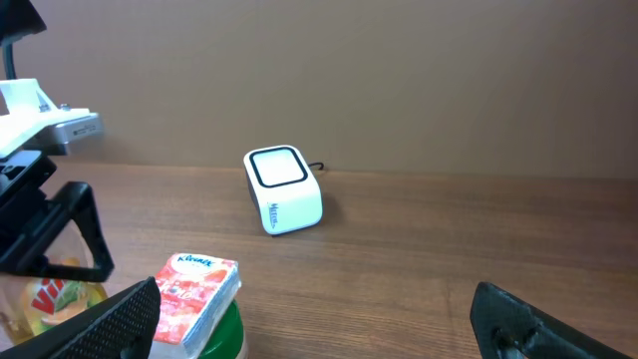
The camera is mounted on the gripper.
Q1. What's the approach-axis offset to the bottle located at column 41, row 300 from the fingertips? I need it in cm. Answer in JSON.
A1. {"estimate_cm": 9.9}

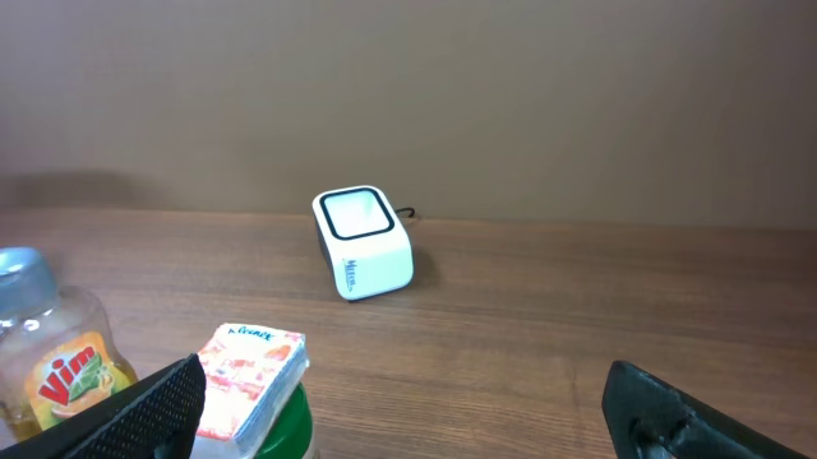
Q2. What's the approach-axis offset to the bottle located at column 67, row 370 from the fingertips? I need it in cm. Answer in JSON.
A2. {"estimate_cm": 10.6}

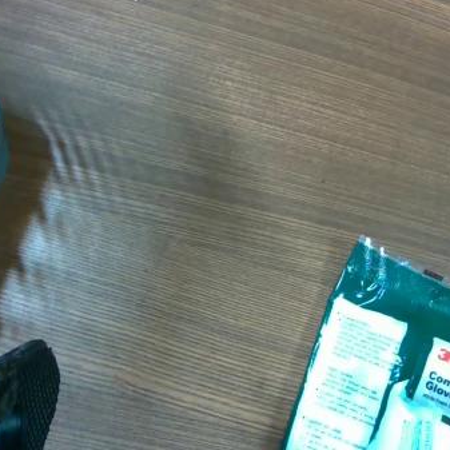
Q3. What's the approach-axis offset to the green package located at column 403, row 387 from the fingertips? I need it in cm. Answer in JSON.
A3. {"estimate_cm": 13.1}

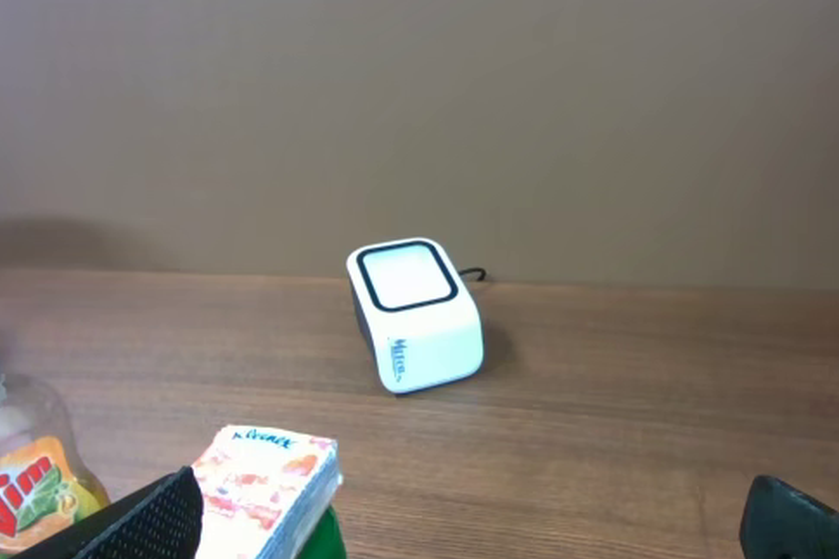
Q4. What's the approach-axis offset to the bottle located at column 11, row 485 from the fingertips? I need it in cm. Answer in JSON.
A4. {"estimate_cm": 10.6}

